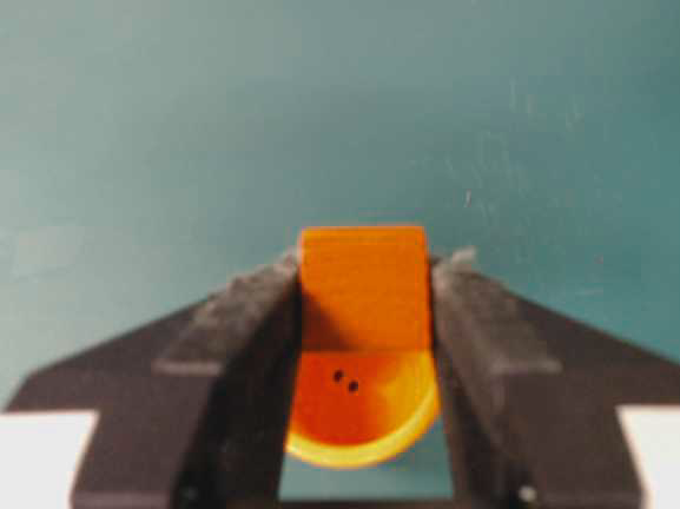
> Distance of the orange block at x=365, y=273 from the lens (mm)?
141 mm.
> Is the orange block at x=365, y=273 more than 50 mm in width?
No.
